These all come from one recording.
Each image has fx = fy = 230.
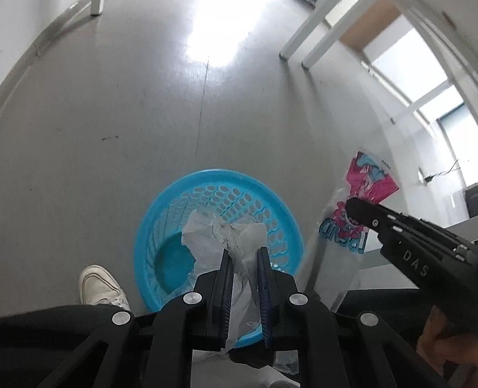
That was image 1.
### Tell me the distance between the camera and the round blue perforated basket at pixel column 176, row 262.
The depth of the round blue perforated basket at pixel column 176, row 262 is 19.5 inches.

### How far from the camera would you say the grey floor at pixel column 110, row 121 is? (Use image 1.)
From the lens, the grey floor at pixel column 110, row 121 is about 21.6 inches away.

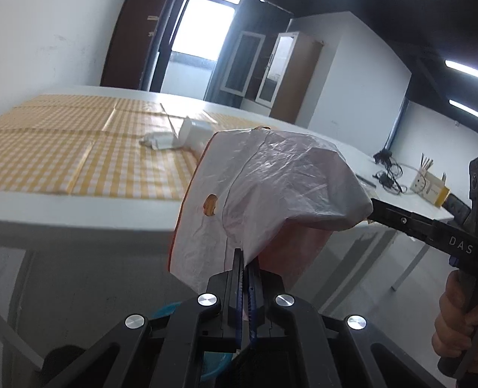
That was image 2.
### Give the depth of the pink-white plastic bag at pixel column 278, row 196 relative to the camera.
From the viewpoint of this photo, the pink-white plastic bag at pixel column 278, row 196 is 4.4 inches away.

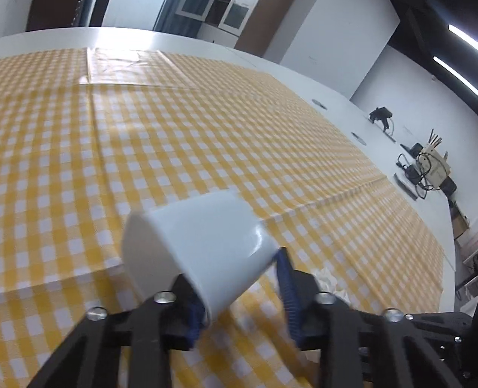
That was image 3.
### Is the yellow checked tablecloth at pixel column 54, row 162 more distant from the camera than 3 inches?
yes

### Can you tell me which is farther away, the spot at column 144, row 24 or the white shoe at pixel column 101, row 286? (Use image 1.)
Out of the spot at column 144, row 24 and the white shoe at pixel column 101, row 286, the one further from the camera is the spot at column 144, row 24.

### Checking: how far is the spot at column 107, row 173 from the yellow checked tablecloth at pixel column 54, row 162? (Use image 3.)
Going straight from the spot at column 107, row 173 to the yellow checked tablecloth at pixel column 54, row 162 covers 2.0 inches.

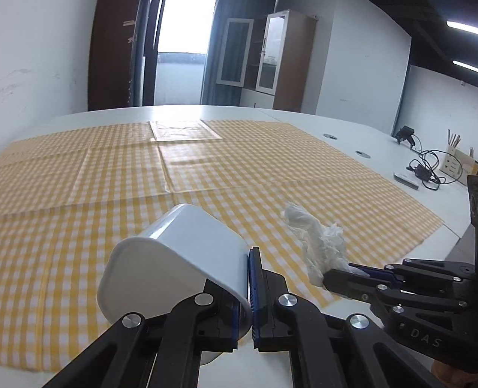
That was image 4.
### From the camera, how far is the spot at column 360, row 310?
The spot at column 360, row 310 has a depth from the camera of 8.2 inches.

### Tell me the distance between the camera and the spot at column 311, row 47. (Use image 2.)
From the lens, the spot at column 311, row 47 is about 91.0 inches away.

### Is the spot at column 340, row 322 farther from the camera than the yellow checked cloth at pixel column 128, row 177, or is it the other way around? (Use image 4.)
Of the spot at column 340, row 322 and the yellow checked cloth at pixel column 128, row 177, the more distant from the viewpoint is the yellow checked cloth at pixel column 128, row 177.

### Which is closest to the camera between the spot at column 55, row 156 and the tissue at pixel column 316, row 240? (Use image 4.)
Depth-wise, of the spot at column 55, row 156 and the tissue at pixel column 316, row 240, the nearer is the tissue at pixel column 316, row 240.

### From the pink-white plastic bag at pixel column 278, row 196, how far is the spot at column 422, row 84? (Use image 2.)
The straight-line distance between the pink-white plastic bag at pixel column 278, row 196 and the spot at column 422, row 84 is 194.9 inches.

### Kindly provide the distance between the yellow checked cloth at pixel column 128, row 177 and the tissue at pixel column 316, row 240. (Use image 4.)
The straight-line distance between the yellow checked cloth at pixel column 128, row 177 and the tissue at pixel column 316, row 240 is 14.0 inches.

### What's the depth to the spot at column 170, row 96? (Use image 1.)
Seen from the camera, the spot at column 170, row 96 lies at a depth of 26.1 inches.

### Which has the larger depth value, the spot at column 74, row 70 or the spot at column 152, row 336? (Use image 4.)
In terms of distance to the camera, between the spot at column 74, row 70 and the spot at column 152, row 336 the larger belongs to the spot at column 74, row 70.

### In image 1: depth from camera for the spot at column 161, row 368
The range from the camera to the spot at column 161, row 368 is 2.1 inches.

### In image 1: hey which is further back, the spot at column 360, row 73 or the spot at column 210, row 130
Ranking the spot at column 360, row 73 and the spot at column 210, row 130 by depth, the farther comes out as the spot at column 360, row 73.

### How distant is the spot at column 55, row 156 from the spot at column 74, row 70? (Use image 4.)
The real-world distance between the spot at column 74, row 70 and the spot at column 55, row 156 is approximately 57.1 inches.

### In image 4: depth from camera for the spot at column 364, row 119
The scene depth at the spot at column 364, row 119 is 104.3 inches.

